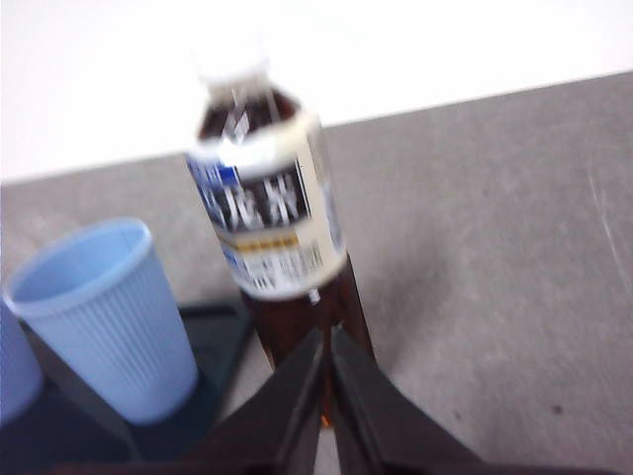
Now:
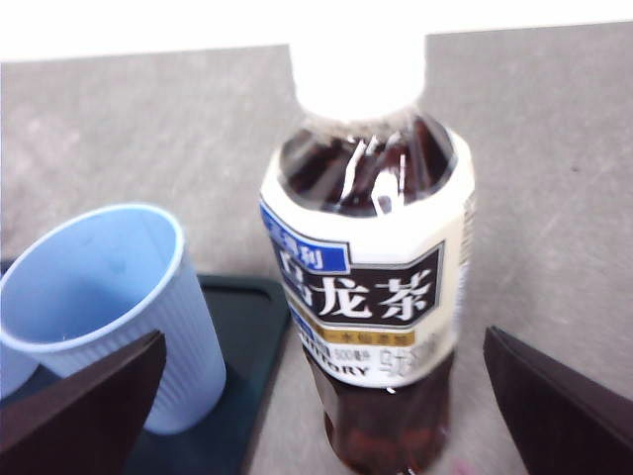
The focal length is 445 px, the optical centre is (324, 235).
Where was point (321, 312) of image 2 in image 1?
[232, 229]
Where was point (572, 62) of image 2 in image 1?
[484, 123]
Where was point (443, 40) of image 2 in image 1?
[382, 120]
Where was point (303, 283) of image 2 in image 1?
[217, 208]
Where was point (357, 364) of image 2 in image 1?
[266, 273]
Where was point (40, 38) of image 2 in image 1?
[46, 157]
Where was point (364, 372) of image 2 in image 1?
[273, 281]
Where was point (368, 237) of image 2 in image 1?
[245, 154]
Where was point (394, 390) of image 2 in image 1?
[299, 300]
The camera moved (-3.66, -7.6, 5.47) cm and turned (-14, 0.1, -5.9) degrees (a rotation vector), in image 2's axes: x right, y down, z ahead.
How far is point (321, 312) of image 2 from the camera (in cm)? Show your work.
Same point in image 1: (232, 229)
Lens distortion: small
With the camera's turn undone = (232, 229) rotated by (14, -0.1, 5.9) degrees = (235, 108)
Parallax in y = 108 - 312 = -204 px
Pixels from centre = 108 - 235 = -127 px
Depth = (focal length * move down - pixels from centre * move ahead) / parallax = (445 * (-7.6) - (-127) * 5.47) / (-204) = (-3382 - (-694.69)) / (-204) = -2687.31 / (-204) = 13.2 cm
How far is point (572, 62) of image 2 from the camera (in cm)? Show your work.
Same point in image 1: (484, 123)
Lens distortion: small
With the camera's turn undone = (484, 123) rotated by (14, -0.1, 5.9) degrees = (516, 17)
Parallax in x = 516 - 572 = -56 px
Pixels from centre = 516 - 324 = 192 px
Depth = (focal length * move right - pixels from centre * move ahead) / parallax = (445 * (-3.66) - 192 * 5.47) / (-56) = (-1628.7 - 1050.24) / (-56) = -2678.94 / (-56) = 47.8 cm
